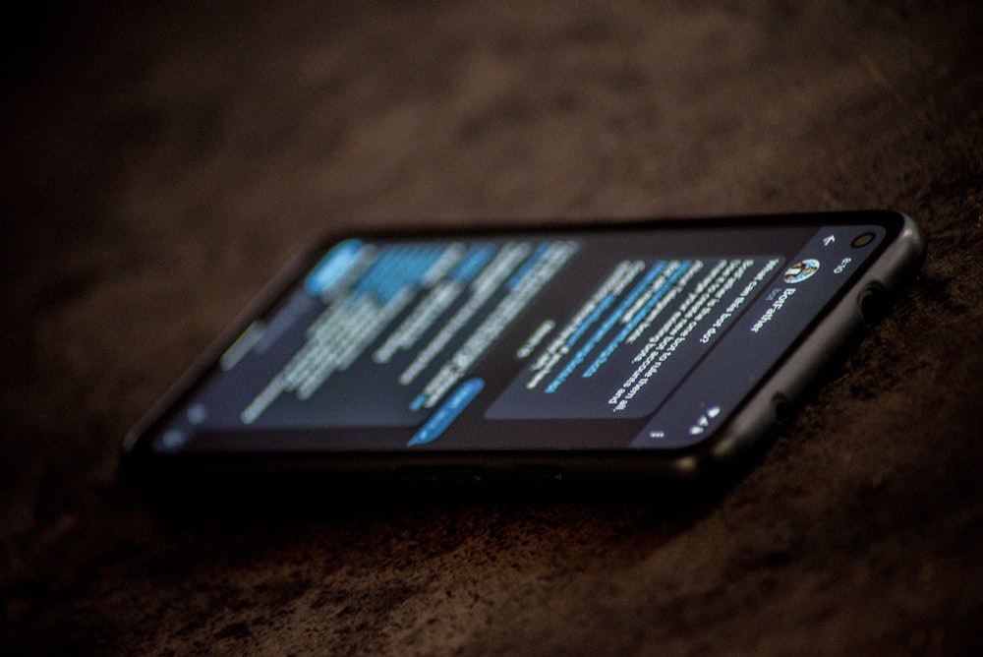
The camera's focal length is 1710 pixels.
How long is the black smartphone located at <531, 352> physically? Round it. ~0.16 metres
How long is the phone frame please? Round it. ~0.15 metres
